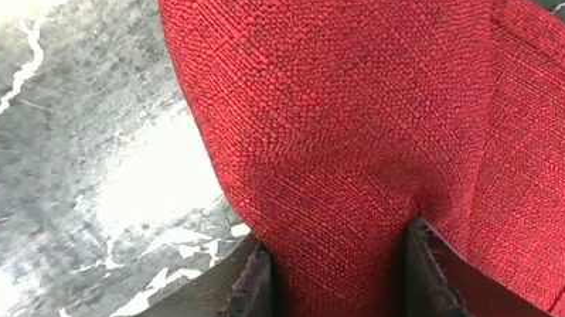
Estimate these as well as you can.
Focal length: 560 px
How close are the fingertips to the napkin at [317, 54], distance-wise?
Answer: About 57 mm
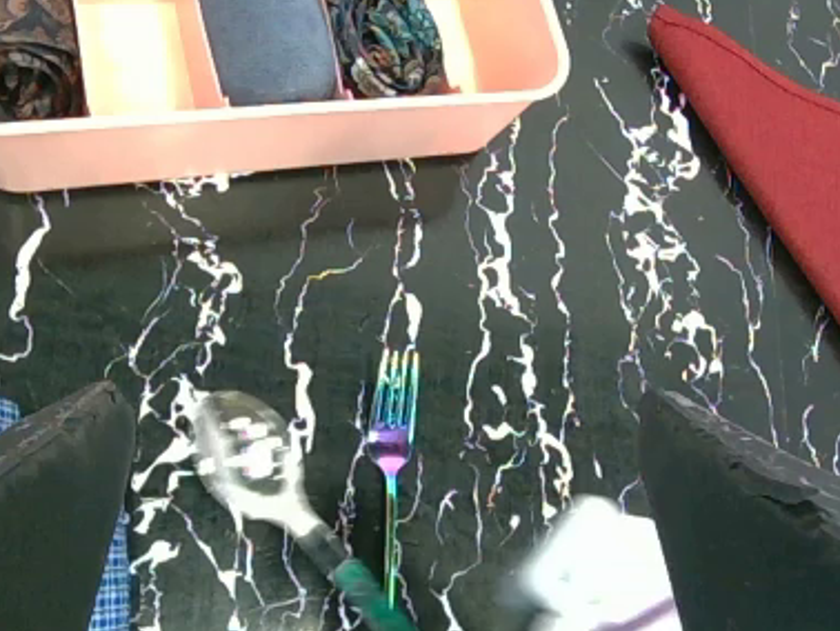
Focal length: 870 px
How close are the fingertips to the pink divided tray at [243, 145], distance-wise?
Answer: About 302 mm
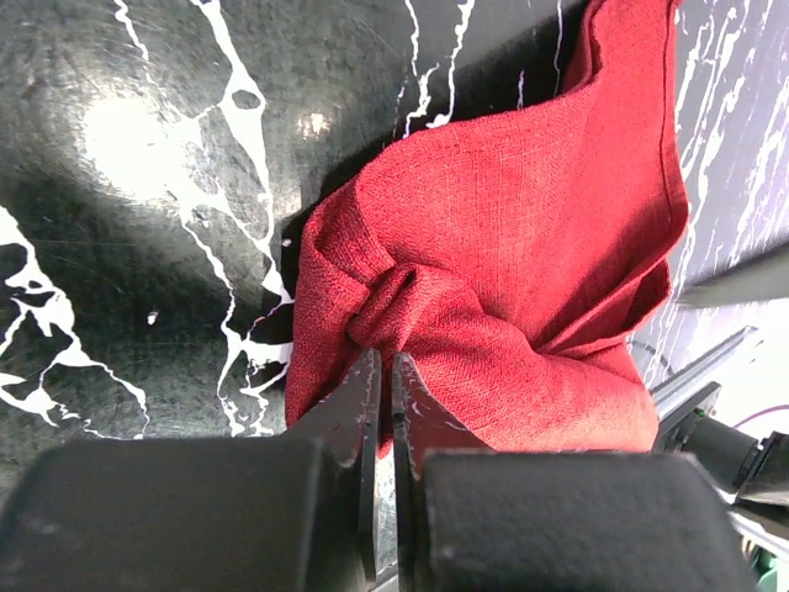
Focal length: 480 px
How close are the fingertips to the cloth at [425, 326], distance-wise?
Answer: About 17 mm
